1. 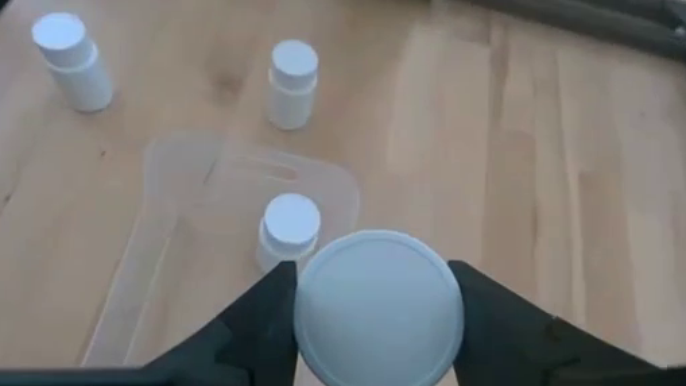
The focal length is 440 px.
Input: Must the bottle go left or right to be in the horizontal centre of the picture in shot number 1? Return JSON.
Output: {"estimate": "right"}
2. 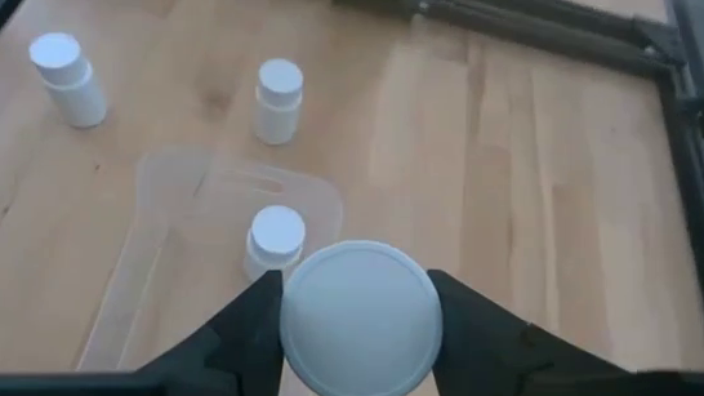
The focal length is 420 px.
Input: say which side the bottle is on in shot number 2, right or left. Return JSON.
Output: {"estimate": "left"}
